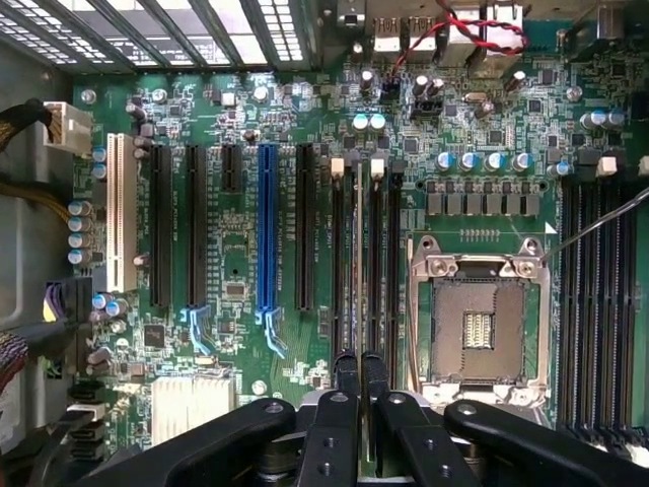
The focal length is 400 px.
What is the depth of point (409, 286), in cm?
21.9
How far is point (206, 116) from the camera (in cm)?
22.6
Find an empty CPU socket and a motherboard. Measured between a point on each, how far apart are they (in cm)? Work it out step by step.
Empty CPU socket: at (476, 336), depth ≈ 21.9 cm
Motherboard: at (235, 279), depth ≈ 22.7 cm
Gap in the image plane ≈ 13.7 cm
Depth gap = 22.7 - 21.9 = 0.8 cm
Straight-line distance = √(gap in the image plane² + depth gap²) = √(13.7² + 0.8²) = 13.7 cm
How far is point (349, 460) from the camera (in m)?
0.078
